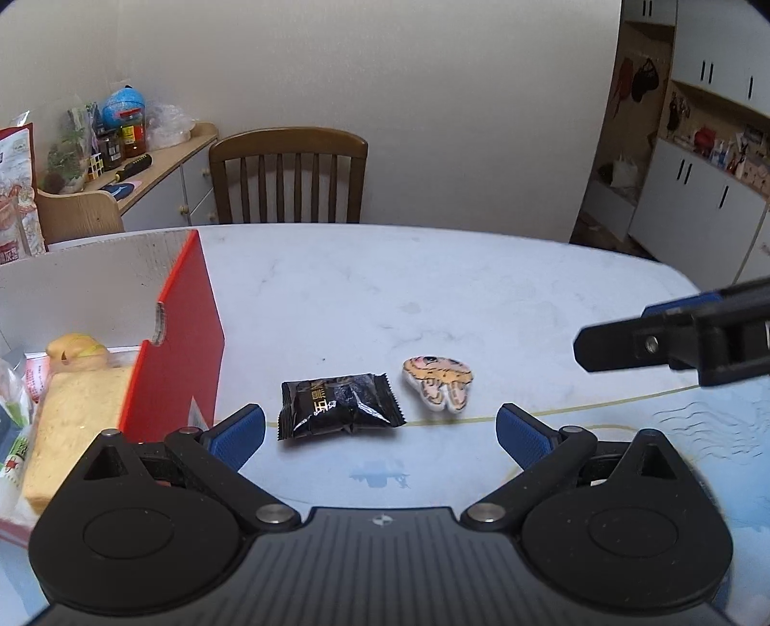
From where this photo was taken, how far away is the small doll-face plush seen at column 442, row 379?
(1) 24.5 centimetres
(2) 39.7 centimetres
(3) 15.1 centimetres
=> 1
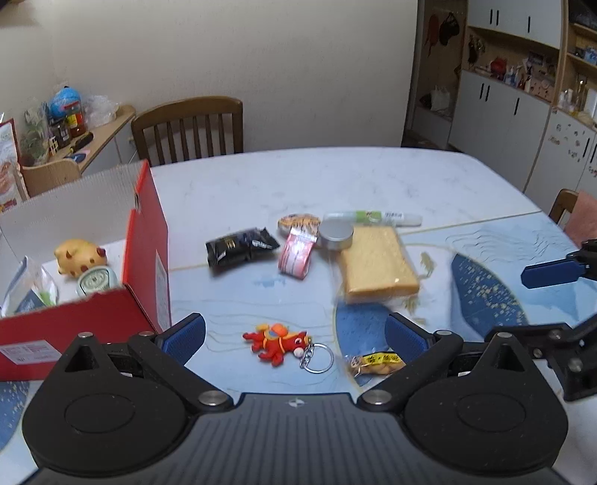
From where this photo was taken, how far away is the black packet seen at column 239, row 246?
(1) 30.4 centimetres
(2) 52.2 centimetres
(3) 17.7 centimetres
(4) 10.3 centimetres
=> 1
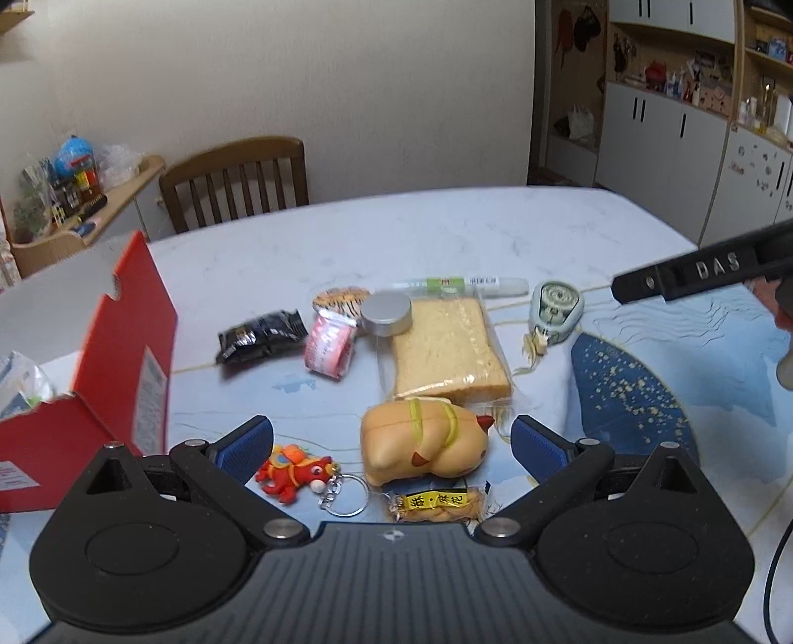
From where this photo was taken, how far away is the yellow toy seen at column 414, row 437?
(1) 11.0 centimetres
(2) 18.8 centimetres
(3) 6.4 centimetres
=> 2
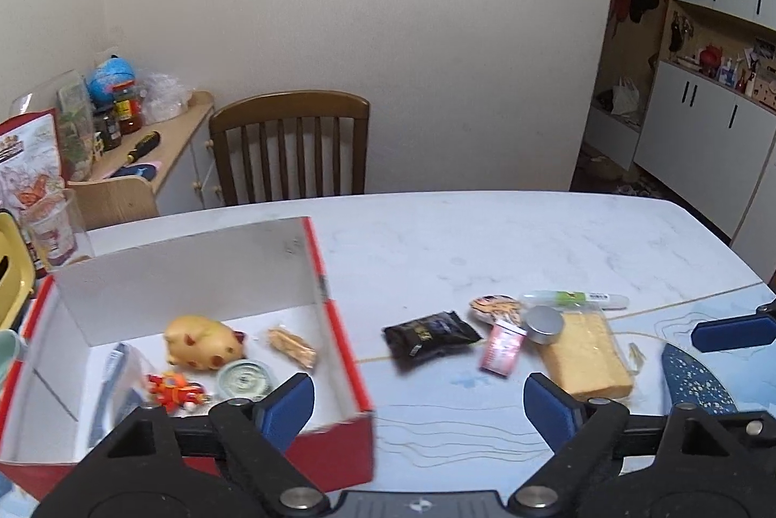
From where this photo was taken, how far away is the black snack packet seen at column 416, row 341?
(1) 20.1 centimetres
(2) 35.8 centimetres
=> 2
